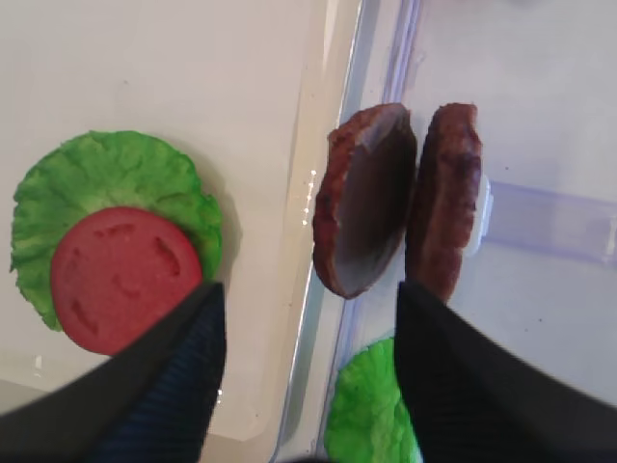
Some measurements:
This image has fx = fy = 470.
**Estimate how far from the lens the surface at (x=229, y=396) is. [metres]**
0.283 metres, roughly.

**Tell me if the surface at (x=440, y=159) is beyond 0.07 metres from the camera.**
yes

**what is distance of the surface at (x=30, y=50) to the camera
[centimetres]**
Depth: 27.7 centimetres.

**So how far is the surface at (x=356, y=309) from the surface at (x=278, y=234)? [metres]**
Approximately 0.062 metres.

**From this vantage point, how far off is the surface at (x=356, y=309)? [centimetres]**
It's roughly 27.2 centimetres from the lens.

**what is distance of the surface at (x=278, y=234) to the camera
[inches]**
I'd say 10.6 inches.

